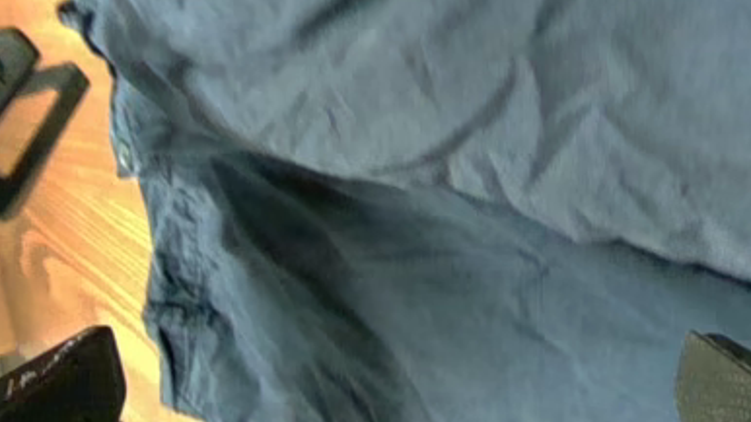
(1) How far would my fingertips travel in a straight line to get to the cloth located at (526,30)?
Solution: 9 cm
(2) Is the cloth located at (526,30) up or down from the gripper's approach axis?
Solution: up
